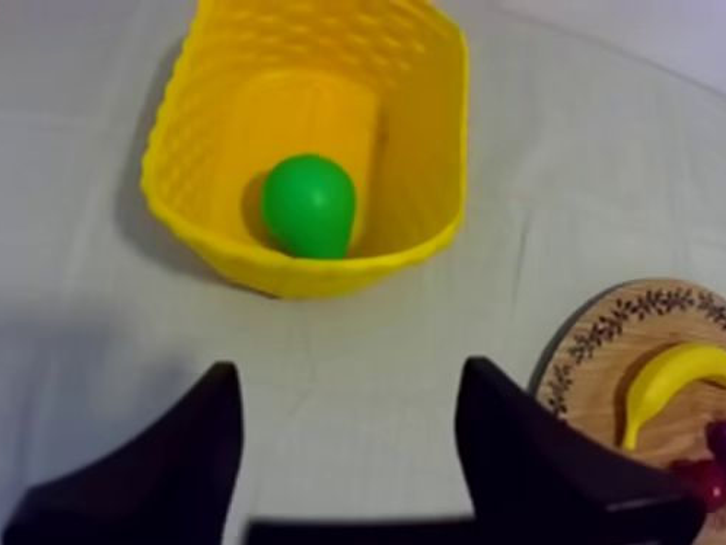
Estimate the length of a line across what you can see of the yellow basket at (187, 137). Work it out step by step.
Real size ~ 19.6 cm
Edge pixels: (146, 149), (465, 149)
Size in pixels = 465 - 146 = 319 px
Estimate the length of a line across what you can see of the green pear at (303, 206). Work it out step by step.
Real size ~ 6.7 cm
Edge pixels: (261, 206), (356, 206)
Size in pixels = 356 - 261 = 95 px
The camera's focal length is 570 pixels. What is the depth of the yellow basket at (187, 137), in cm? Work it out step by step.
Distance from the camera = focal length * real size / size in pixels = 570 * 19.6 / 319 = 35.0 cm
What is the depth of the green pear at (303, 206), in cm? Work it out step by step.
Distance from the camera = focal length * real size / size in pixels = 570 * 6.7 / 95 = 40.2 cm
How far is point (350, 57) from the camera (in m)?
0.44
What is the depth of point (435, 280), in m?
0.45
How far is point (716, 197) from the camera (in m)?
0.52
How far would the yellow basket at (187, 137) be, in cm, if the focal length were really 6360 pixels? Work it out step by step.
Distance from the camera = focal length * real size / size in pixels = 6360 * 19.6 / 319 = 390.8 cm
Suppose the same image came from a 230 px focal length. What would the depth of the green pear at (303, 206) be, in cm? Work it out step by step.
Distance from the camera = focal length * real size / size in pixels = 230 * 6.7 / 95 = 16.2 cm
